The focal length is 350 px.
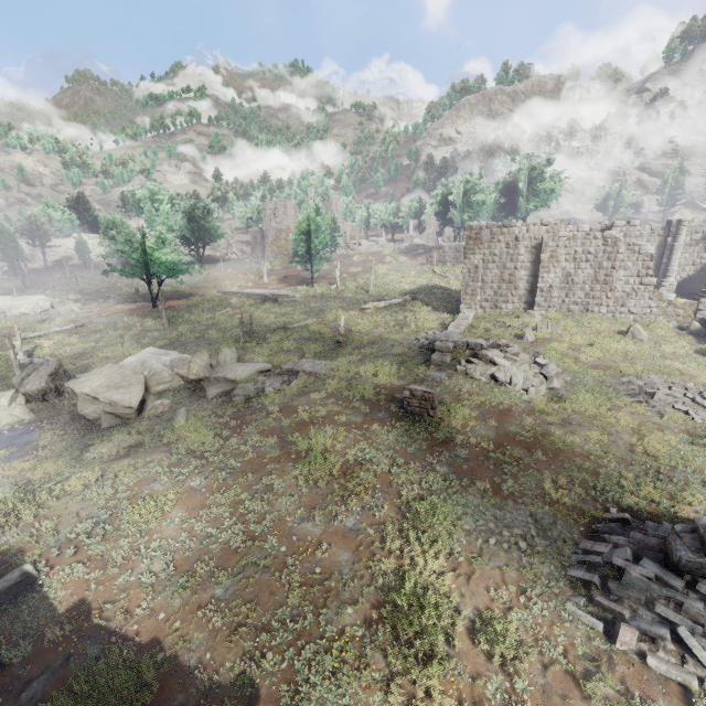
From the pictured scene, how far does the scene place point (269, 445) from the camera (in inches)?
498

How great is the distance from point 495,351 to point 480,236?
11766mm

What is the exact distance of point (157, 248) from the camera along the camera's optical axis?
140 feet

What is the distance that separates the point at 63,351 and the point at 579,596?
3714 cm

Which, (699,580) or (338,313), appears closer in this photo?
(699,580)

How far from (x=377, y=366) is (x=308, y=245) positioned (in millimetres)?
31092

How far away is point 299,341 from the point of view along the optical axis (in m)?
24.8

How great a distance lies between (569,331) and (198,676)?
22.3 metres

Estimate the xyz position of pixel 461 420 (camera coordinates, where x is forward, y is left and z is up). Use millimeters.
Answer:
(13586, -4182, -2611)

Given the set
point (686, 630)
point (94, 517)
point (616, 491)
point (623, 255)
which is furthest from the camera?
point (623, 255)

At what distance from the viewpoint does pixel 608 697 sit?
631cm

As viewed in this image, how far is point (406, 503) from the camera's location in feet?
34.0

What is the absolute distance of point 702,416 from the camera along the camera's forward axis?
13.8 meters

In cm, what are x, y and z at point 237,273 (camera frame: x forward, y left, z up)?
(5959, 1946, 1350)

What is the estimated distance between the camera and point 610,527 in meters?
9.24

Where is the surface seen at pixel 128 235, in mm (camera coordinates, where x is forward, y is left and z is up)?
(41531, 26411, 13822)

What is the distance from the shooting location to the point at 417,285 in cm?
3841

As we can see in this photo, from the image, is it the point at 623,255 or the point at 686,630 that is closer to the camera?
the point at 686,630

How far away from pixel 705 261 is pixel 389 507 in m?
33.8

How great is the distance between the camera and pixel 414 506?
1013 cm

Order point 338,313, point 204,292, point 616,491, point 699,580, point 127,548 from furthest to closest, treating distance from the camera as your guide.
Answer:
point 204,292 → point 338,313 → point 616,491 → point 127,548 → point 699,580

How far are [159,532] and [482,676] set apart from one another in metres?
8.25
